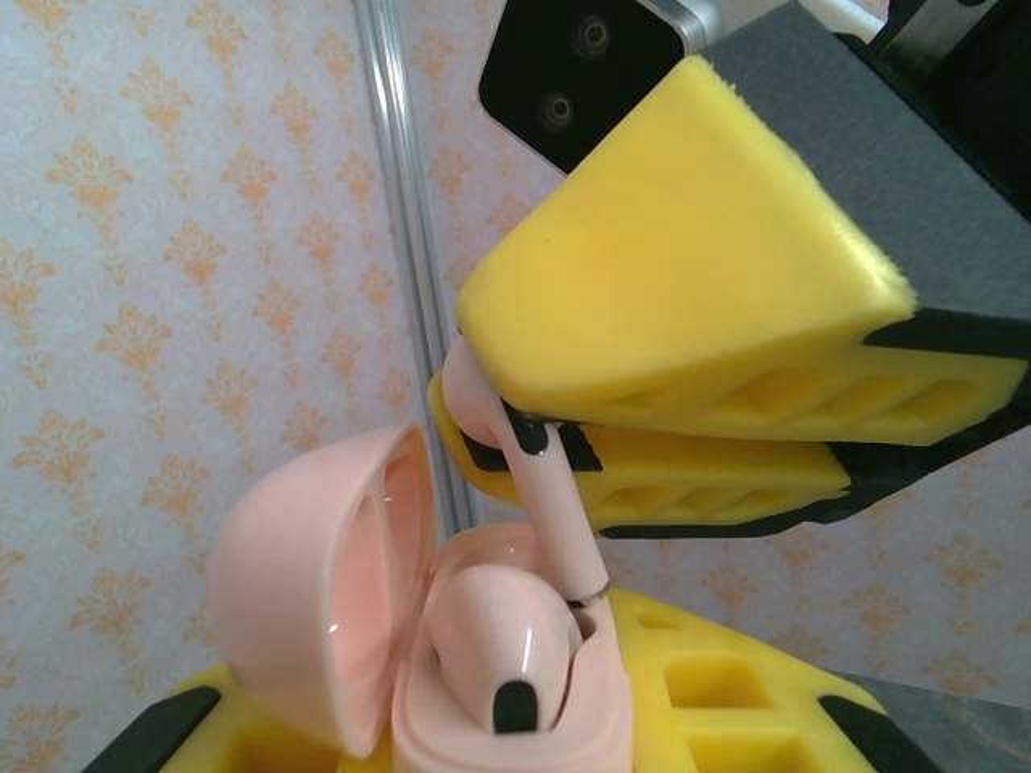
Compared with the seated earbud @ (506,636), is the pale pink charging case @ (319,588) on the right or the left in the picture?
left
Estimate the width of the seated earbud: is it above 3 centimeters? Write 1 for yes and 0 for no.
0
